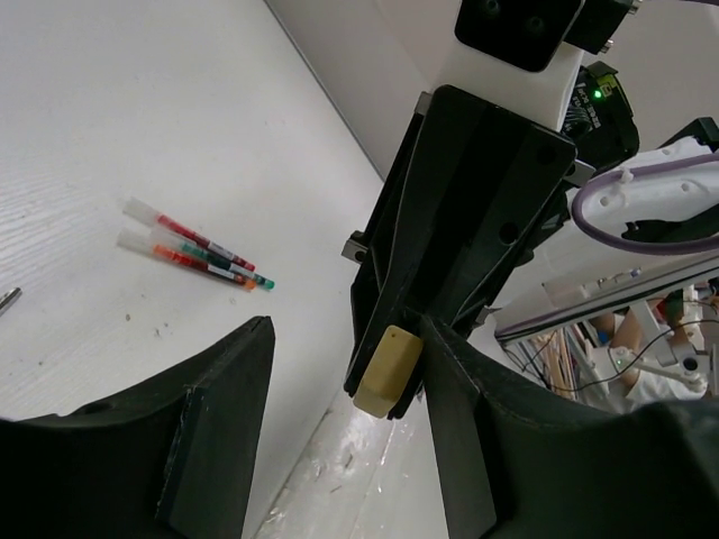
Q: Estimate the camera's range to the tan block.
A: approximately 5.3 in
Q: Measure the width of the tan block from the image.
A: approximately 0.5 in
